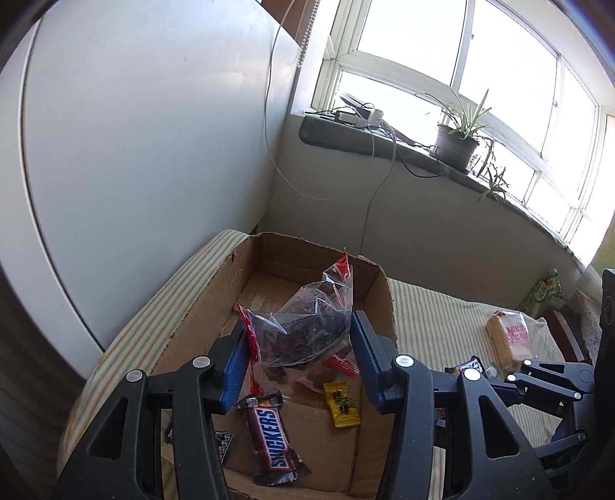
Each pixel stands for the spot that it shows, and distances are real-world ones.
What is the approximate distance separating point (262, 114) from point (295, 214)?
34.4 centimetres

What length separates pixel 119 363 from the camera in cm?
16.0

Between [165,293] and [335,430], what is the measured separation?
9.48 inches

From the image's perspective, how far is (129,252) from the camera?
19.4 centimetres

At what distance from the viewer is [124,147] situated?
143 mm

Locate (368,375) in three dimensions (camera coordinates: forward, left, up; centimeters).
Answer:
(8.0, -2.5, -4.6)

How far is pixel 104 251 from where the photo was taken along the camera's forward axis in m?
0.157

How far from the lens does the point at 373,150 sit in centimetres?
57.4

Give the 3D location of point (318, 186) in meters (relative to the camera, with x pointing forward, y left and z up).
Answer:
(0.657, -0.044, 0.196)

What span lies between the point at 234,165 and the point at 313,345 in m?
0.375

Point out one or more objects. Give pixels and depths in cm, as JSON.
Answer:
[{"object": "yellow candy", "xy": [341, 404], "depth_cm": 18.0}, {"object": "potted plant", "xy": [457, 144], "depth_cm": 53.0}, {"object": "open cardboard box", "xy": [380, 292], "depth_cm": 26.4}]

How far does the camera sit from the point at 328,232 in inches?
28.42

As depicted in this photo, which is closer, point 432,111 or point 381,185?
point 381,185

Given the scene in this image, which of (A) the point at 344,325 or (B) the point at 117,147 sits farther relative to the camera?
(B) the point at 117,147

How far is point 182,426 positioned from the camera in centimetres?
4.6

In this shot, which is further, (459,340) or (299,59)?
(299,59)

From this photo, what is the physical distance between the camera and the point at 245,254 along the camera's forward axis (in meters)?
0.272

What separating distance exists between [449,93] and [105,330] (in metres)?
1.630
